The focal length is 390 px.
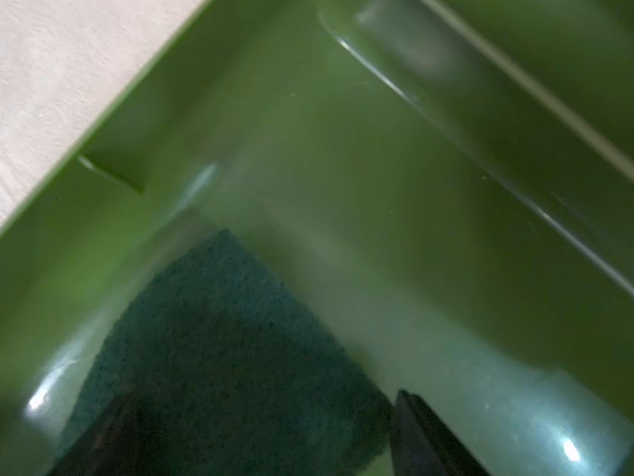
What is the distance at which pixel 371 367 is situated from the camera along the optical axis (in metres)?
0.130

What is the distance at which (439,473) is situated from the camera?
83mm

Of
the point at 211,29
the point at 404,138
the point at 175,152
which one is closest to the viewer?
the point at 211,29

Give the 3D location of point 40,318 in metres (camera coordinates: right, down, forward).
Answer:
(-0.078, 0.021, 0.105)

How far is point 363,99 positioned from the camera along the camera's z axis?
0.431 feet

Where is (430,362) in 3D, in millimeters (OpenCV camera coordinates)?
(34, 35, 132)

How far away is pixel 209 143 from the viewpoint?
0.120m

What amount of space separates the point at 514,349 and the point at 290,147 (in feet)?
0.303

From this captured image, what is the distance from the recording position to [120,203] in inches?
4.15

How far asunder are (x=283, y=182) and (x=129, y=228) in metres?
0.050

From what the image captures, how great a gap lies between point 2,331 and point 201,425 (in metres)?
0.058

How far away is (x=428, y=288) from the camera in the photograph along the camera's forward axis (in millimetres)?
132

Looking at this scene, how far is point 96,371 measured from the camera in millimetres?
98

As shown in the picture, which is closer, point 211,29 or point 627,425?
point 211,29

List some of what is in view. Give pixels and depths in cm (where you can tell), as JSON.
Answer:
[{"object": "olive drawer", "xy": [107, 249], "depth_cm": 11.1}, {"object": "sponge", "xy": [230, 372]}]

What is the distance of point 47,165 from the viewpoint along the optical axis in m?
0.121

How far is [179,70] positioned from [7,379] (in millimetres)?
95

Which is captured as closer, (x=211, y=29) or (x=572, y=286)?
(x=211, y=29)
